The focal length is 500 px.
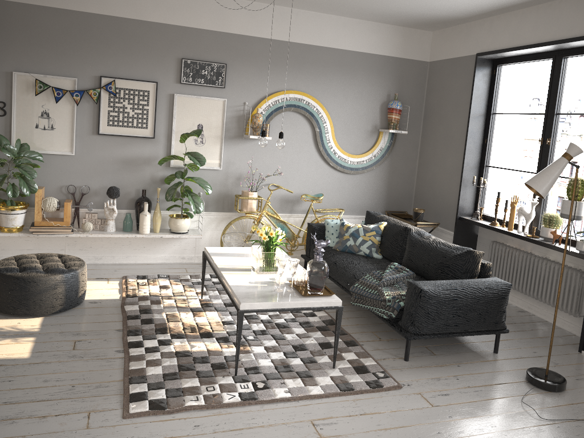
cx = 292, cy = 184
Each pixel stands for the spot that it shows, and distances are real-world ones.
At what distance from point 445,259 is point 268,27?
10.7 feet

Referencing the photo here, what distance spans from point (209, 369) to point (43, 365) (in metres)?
1.05

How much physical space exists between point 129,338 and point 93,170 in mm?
2298

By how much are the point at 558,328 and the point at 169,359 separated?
355 cm

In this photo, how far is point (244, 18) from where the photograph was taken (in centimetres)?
565

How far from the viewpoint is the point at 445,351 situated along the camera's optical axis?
3.98m

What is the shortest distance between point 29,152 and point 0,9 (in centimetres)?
142

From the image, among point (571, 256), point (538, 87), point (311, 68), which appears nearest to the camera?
point (571, 256)

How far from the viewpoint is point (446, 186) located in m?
6.02

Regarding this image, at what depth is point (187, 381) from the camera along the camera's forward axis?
3126 mm

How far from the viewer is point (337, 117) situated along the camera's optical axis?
6.17 metres

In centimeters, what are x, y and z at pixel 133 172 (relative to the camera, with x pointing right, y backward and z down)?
(-172, -549, -13)

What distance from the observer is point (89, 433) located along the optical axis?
8.48 feet

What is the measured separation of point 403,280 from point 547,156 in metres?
2.01

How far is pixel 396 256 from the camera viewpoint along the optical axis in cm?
495

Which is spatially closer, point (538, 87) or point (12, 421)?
point (12, 421)

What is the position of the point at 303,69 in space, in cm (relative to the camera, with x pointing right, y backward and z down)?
(13, -595, -135)

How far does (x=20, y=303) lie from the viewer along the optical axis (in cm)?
387

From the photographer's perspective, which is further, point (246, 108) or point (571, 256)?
point (246, 108)

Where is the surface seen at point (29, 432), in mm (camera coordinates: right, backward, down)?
(-1334, -2562, 1257)

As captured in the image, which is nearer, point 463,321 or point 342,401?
point 342,401

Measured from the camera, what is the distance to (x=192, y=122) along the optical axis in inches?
220

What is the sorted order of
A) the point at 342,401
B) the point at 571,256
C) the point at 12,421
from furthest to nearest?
the point at 571,256 > the point at 342,401 > the point at 12,421
